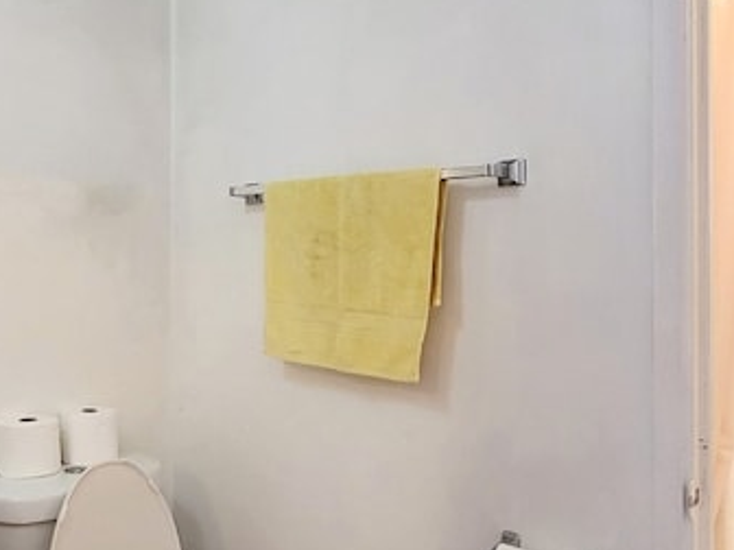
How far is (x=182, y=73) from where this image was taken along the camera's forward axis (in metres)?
1.90

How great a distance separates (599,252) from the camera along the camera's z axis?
1.25m

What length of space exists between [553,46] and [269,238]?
0.70m

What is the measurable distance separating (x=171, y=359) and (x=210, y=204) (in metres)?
0.42

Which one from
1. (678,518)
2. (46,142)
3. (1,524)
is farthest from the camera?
(46,142)

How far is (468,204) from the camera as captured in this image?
140 cm

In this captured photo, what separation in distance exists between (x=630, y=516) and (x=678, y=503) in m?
0.08

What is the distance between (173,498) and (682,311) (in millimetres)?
1343

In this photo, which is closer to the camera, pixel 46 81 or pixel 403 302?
pixel 403 302

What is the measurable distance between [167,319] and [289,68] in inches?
28.2

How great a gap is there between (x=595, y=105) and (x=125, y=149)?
1125mm

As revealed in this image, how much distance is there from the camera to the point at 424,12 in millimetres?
1462

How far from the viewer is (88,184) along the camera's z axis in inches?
68.4

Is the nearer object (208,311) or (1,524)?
(1,524)

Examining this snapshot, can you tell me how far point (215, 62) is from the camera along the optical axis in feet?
5.98

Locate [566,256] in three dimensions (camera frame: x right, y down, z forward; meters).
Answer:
(0.34, -0.03, 1.28)

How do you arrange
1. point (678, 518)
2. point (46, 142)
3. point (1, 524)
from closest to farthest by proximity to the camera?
point (678, 518), point (1, 524), point (46, 142)

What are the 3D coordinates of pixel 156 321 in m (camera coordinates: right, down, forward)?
(-0.54, 0.12, 1.89)

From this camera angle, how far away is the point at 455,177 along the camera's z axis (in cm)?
136

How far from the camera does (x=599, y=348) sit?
125 centimetres

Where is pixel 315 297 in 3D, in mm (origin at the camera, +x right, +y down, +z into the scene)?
(-109, 48, 1542)

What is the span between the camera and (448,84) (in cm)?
143

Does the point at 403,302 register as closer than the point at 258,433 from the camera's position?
Yes
